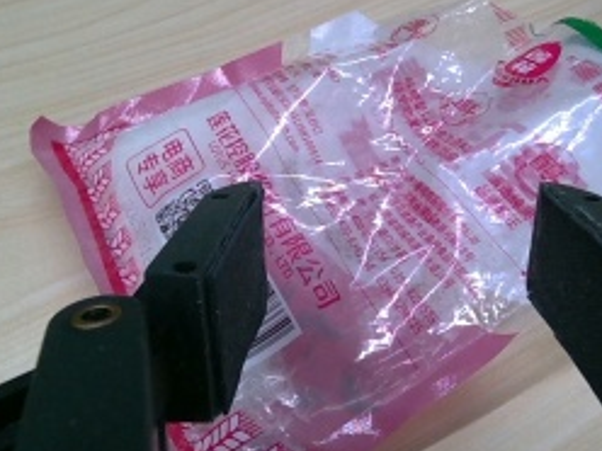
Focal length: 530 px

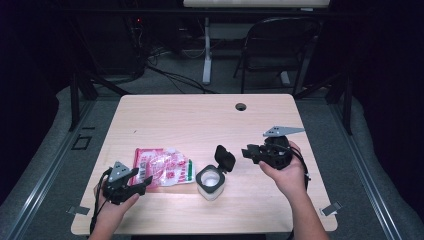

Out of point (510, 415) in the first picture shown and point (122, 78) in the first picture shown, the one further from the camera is point (122, 78) in the first picture shown.
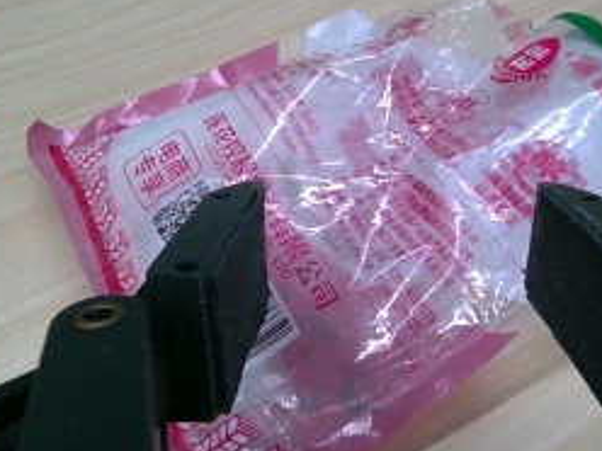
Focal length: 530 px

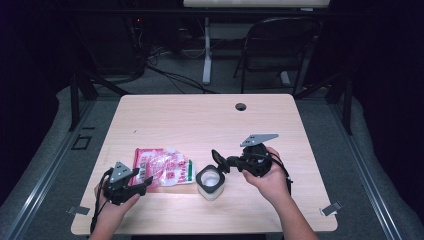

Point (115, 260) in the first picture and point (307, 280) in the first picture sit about 3 inches from each other.
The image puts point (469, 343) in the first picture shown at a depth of 6 inches.
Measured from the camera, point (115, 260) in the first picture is 7 inches away.
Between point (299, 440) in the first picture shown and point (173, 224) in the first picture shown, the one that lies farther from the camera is point (173, 224) in the first picture shown.
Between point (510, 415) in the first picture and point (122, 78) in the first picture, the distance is 8 inches.
